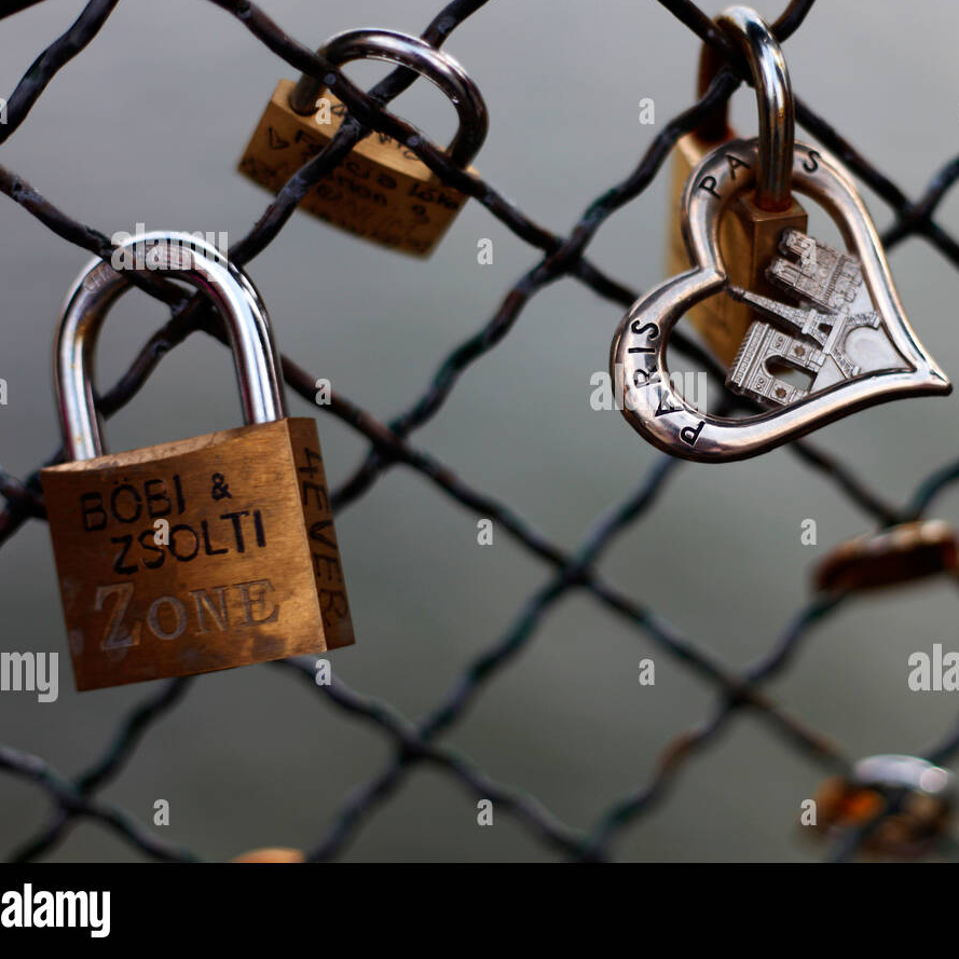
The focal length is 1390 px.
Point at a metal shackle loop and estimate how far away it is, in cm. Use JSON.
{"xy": [166, 266], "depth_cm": 21.6}
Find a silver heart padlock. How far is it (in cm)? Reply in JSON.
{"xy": [784, 337], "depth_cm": 22.4}
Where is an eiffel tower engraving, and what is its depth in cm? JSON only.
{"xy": [803, 323], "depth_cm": 22.4}
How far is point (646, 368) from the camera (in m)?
0.22
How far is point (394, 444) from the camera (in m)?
0.27
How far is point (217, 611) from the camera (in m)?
0.20
